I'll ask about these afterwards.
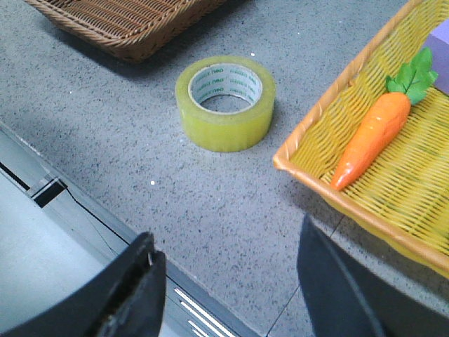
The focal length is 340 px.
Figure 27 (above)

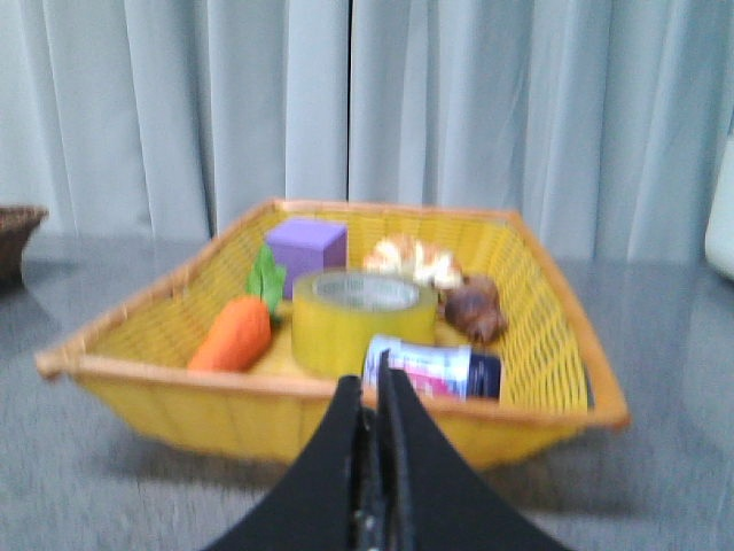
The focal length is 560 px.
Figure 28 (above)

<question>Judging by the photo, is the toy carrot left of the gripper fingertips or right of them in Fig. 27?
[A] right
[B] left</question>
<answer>A</answer>
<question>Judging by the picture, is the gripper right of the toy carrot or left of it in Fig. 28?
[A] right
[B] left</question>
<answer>A</answer>
